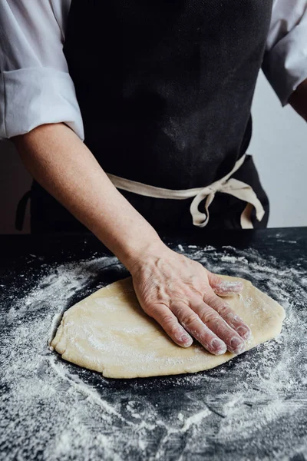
Guess the length of the flattened dough round. Tell me briefly.

It measures roughly 11.0 inches.

Find the depth of the flattened dough round. Tell me briefly.

Its depth is about 34.1 inches.

